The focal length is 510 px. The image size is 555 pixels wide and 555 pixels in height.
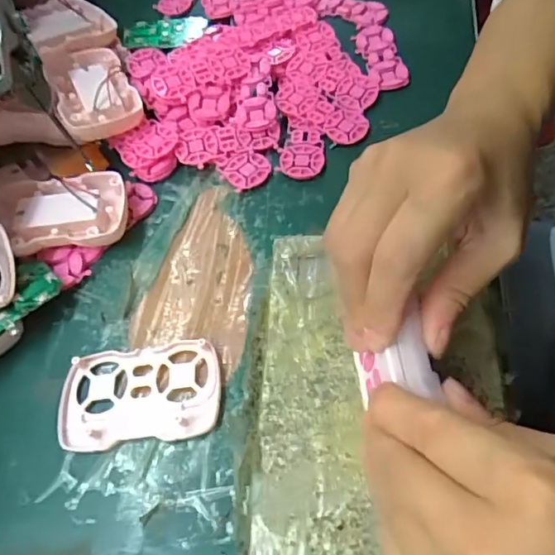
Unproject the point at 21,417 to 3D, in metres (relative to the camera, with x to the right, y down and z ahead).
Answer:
(-0.144, 0.079, 0.308)

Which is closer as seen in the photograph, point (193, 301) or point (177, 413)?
point (177, 413)

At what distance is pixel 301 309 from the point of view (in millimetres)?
283

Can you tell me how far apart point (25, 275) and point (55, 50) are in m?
0.18

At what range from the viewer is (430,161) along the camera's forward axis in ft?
0.62

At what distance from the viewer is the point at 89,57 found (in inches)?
16.08

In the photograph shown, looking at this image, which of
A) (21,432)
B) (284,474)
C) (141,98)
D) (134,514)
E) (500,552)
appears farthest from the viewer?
(141,98)

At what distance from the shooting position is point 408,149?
0.20m

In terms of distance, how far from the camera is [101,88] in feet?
1.23

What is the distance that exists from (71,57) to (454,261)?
0.34 metres

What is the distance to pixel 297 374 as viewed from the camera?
0.873 ft

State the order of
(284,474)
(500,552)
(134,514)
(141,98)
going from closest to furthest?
(500,552) < (284,474) < (134,514) < (141,98)

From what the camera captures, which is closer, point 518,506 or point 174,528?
point 518,506

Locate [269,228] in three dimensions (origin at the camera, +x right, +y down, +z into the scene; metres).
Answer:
(-0.004, -0.033, 0.343)

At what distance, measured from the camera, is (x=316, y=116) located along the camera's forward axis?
1.241 feet

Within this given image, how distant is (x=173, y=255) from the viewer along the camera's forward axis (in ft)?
1.13

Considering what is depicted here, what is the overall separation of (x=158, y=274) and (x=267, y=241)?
7.4cm

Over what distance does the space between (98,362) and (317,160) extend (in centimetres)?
19.5

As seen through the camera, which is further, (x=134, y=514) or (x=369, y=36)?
(x=369, y=36)

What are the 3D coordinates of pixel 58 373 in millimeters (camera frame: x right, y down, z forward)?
(-127, 56, 316)

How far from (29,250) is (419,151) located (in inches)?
10.42

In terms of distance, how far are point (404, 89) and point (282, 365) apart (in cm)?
24.5

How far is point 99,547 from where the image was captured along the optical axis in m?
0.27
